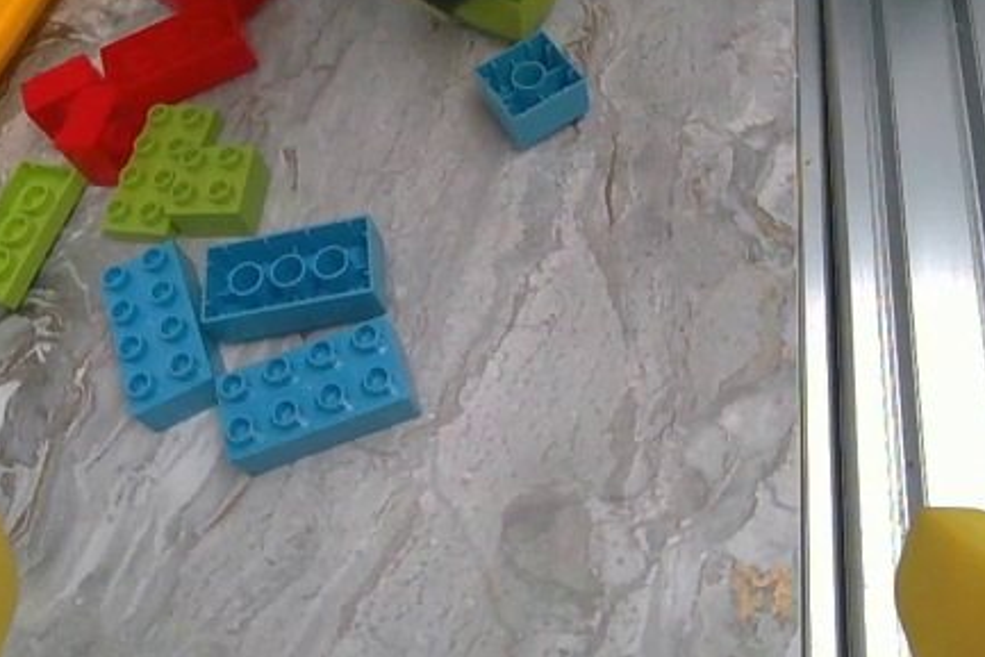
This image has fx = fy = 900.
In order to be centred horizontally, the red lego at (51, 87) would have to be shifted to the right.
Increasing the gripper's distance from the wide lime green brick at (35, 205) requires a lateral move to the right.
The answer for where the wide lime green brick at (35, 205) is vertically in the image relative to the red lego at (51, 87) is down.
